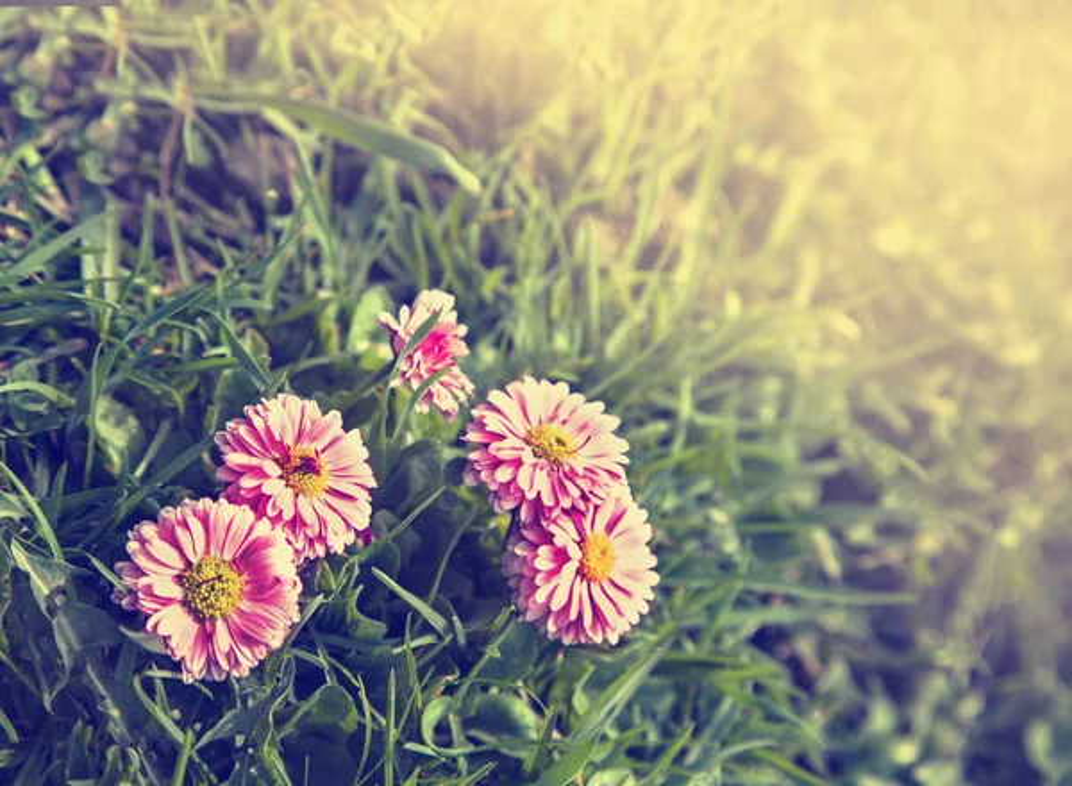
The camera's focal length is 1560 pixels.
Verify: width of the yellow flower center at (211, 588) > 1 inch?

Nope.

Is the breadth of the pink flower at (211, 586) smaller than 0.7 inches?

Nope.

What distance is the clump of flowers at (565, 510) from the camera at? Round it.

14 inches.

Depth to the leaf at (376, 138), please. Round it.

17 inches.

